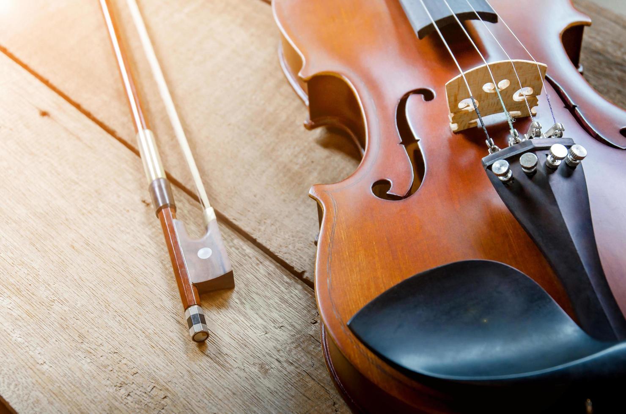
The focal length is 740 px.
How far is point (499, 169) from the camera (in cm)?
26.0
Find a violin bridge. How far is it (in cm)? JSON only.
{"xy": [490, 92], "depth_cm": 29.0}
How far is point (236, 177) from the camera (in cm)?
35.2
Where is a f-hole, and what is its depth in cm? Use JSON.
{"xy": [409, 148], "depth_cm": 30.2}
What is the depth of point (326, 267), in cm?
26.2
